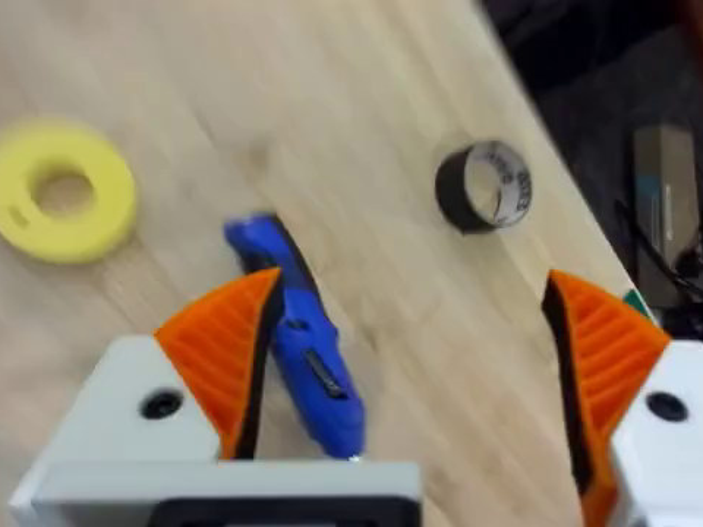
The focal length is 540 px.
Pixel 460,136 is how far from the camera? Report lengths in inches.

20.9

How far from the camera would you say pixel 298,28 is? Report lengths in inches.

18.3

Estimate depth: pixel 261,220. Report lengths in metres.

0.409

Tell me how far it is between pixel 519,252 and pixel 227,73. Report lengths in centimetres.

32.9

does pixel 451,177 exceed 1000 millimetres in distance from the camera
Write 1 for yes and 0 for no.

0

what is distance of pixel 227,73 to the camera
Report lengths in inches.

17.3

